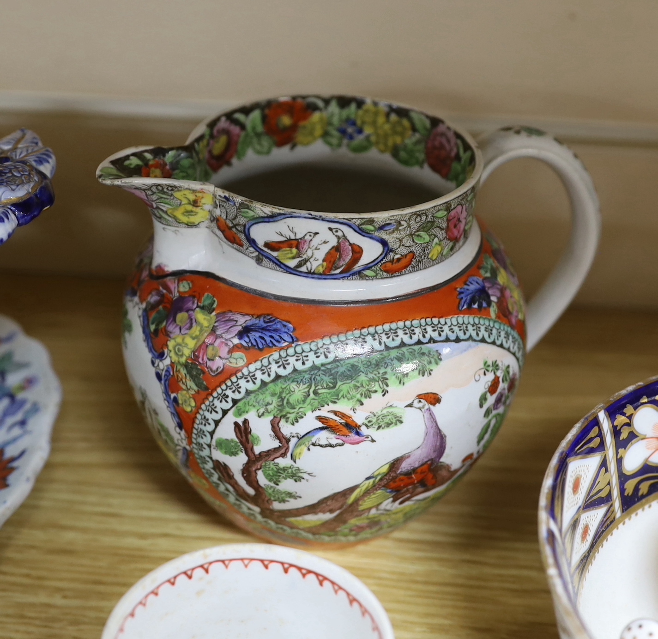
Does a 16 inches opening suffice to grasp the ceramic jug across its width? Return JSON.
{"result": true}
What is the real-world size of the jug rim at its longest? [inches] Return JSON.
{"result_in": 6}
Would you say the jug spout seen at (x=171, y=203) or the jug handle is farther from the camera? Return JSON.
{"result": "jug handle"}
